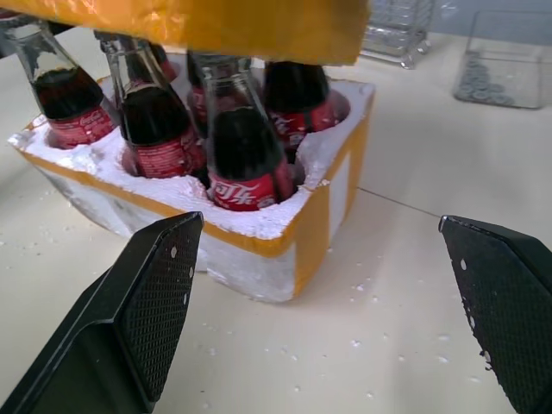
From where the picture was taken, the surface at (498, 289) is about 75 mm away.
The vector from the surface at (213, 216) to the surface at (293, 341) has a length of 114 mm.
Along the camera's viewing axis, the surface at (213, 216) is 187 mm out.
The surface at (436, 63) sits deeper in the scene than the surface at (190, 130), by 254 mm.
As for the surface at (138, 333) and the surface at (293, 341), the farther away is the surface at (293, 341).
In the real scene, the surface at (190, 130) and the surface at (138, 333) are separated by 180 mm, point to point.
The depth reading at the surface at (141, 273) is 65 mm.
